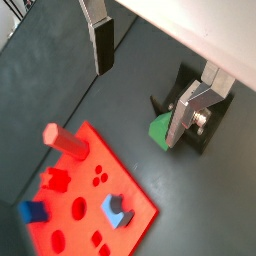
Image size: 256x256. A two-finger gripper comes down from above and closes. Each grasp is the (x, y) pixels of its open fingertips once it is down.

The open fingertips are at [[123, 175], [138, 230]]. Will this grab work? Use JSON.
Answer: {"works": false, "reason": "slips"}

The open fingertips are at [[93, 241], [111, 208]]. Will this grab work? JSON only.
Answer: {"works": false, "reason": "finger_hits_object"}

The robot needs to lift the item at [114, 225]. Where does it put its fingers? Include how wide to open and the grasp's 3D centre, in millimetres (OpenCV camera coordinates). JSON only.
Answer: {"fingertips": [[107, 227], [128, 196]], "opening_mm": 57, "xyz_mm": [-12, 114, 284]}

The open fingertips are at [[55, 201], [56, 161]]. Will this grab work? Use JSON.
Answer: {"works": true}

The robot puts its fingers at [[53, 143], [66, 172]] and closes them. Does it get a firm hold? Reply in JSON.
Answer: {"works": false, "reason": "slips"}

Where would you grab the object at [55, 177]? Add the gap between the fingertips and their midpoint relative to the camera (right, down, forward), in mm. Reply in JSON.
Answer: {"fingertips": [[53, 197], [60, 163]], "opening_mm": 56, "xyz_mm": [-151, 86, 348]}

